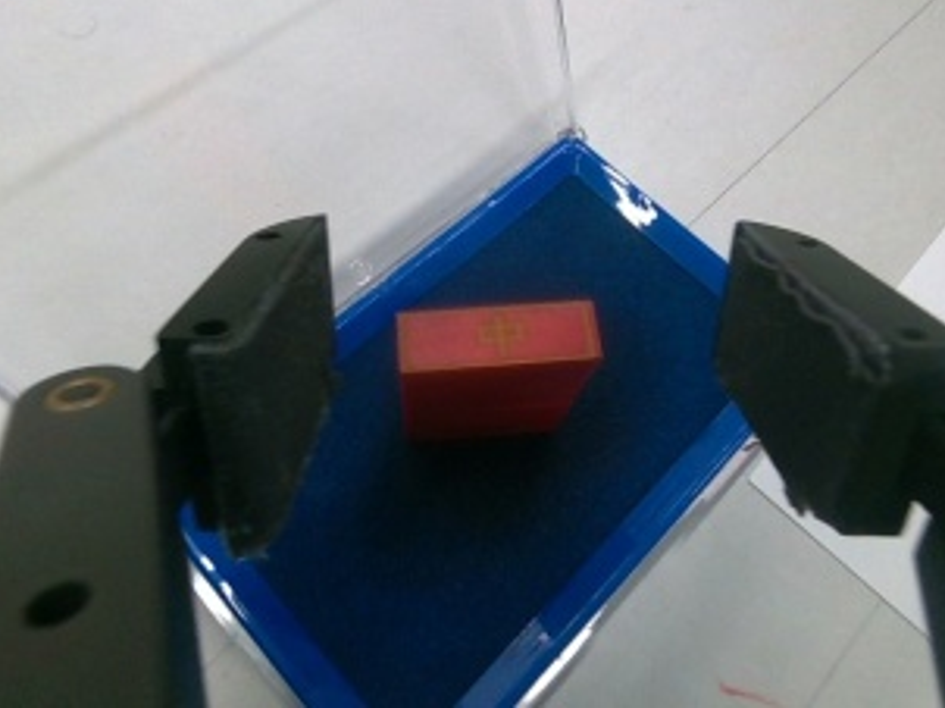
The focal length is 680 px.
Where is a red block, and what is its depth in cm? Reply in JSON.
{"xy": [499, 368], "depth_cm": 9.9}
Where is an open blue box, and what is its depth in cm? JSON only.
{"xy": [589, 574], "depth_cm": 13.4}
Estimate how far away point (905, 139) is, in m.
0.20
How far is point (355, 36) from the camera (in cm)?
20.8
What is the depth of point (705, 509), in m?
0.15
